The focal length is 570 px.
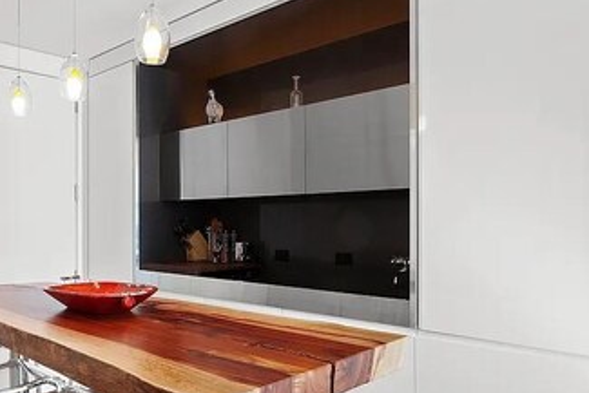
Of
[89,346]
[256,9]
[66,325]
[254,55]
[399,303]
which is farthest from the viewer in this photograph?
[254,55]

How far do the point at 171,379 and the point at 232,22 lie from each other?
253 centimetres

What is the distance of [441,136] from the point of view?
2366mm

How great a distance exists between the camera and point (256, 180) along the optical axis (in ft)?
11.4

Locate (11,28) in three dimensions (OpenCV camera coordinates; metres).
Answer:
(-1.87, -1.11, 3.69)

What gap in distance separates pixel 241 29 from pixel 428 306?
1.96 m

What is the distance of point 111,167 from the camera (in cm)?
413

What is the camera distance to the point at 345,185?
116 inches

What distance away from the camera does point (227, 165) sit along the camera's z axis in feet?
12.0

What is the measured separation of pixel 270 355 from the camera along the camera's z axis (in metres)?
1.39

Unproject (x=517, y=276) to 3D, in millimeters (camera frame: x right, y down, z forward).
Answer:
(796, 291, 2132)

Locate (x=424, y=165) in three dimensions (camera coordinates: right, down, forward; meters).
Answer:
(0.53, -0.12, 2.41)

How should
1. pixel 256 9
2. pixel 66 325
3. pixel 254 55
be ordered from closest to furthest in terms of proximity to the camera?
pixel 66 325 < pixel 256 9 < pixel 254 55

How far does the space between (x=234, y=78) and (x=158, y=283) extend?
1.51m

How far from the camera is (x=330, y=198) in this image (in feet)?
11.0

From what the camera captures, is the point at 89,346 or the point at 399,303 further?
the point at 399,303

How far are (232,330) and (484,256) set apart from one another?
1052 millimetres

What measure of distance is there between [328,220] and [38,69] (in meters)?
2.51

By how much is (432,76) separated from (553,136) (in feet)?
1.80

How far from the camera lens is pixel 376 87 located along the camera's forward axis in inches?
126

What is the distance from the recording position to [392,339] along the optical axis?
1560mm

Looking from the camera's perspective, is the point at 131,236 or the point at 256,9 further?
the point at 131,236

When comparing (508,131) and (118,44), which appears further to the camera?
(118,44)
